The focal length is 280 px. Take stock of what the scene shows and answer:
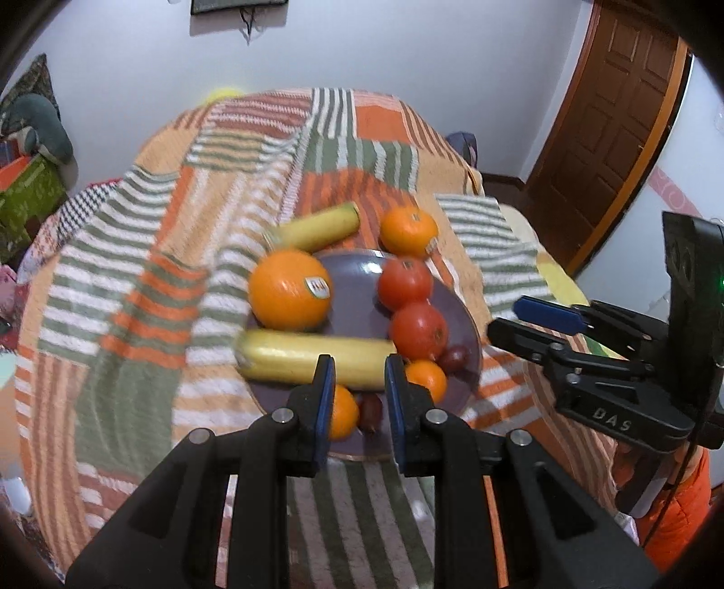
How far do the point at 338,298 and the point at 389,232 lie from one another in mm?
90

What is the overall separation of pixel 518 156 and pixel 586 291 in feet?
4.078

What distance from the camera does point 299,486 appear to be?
144 mm

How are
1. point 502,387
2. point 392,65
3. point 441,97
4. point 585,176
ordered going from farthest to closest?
point 585,176 > point 441,97 > point 392,65 > point 502,387

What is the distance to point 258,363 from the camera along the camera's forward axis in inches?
6.36

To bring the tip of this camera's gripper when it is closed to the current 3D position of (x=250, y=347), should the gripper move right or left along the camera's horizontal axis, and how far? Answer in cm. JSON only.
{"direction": "left", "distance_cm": 7.0}

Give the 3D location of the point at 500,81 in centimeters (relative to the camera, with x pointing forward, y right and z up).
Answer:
(116.4, 83.0, 126.7)

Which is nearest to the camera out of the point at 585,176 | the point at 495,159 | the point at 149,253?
the point at 149,253

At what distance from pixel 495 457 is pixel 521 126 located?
7.110 feet

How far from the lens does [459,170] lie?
502 mm

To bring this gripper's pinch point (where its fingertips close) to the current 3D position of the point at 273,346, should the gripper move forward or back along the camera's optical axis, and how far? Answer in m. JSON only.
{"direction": "forward", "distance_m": 0.037}

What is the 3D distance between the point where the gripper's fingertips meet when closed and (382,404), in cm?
7.0

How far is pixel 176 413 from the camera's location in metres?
0.156

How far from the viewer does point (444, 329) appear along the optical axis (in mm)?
198

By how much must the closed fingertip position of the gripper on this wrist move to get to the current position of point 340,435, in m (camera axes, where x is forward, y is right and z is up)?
(0.023, -0.014, -0.053)

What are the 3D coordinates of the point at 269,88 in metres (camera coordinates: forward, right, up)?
(0.937, -0.411, 0.898)

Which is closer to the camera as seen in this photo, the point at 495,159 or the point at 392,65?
the point at 392,65

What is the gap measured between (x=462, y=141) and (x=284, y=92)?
3.591ft

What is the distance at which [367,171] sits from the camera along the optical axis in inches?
15.25

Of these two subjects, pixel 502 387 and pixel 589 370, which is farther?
pixel 502 387

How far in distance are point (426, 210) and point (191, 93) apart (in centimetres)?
119.5

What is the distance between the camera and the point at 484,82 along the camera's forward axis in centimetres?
116.1

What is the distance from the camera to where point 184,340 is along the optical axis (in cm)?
20.3

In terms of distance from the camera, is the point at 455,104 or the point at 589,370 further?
the point at 455,104

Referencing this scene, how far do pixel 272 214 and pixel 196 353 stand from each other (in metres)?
0.183

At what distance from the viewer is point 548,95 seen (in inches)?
50.18

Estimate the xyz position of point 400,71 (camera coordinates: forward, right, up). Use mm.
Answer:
(1040, 184, 1077)
